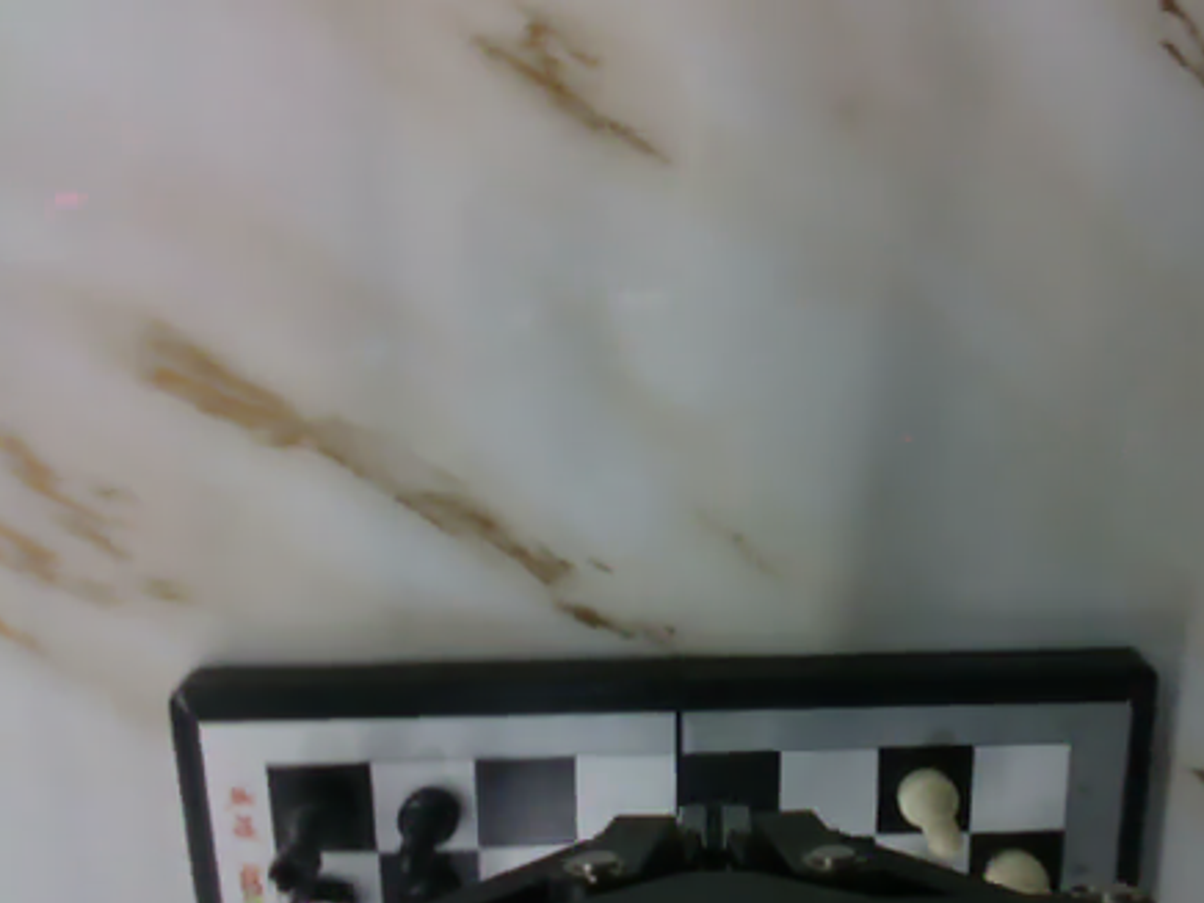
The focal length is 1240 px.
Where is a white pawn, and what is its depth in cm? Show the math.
Position in the image: (929, 799)
Opposite edges: (909, 775), (960, 843)
Span in pixels = √((960 − 909)² + (843 − 775)²) = 85 px
Physical span ≈ 1.9 cm
Distance = focal length × physical span ÷ span in pixels = 1240 × 1.9 ÷ 85 = 27.7 cm
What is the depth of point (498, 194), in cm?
25.1
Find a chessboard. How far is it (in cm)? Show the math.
Position in the image: (559, 744)
Opposite edges: (187, 834), (1149, 716)
Span in pixels = √((1149 − 187)² + (834 − 716)²) = 969 px
Physical span ≈ 21.3 cm
Distance = focal length × physical span ÷ span in pixels = 1240 × 21.3 ÷ 969 = 27.3 cm
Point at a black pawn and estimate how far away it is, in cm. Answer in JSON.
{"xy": [432, 810], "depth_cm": 26.9}
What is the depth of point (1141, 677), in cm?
27.9
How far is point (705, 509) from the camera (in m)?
0.273
